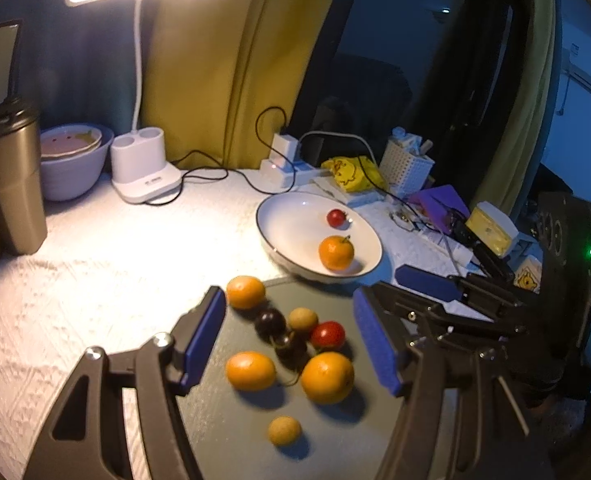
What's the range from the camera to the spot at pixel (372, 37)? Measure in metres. Approx. 0.452 metres.
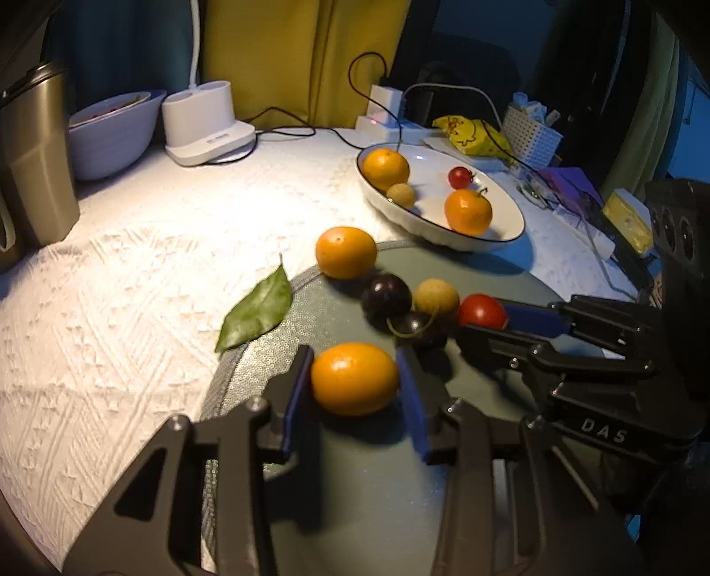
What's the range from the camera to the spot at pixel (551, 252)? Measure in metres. Approx. 0.259 metres.
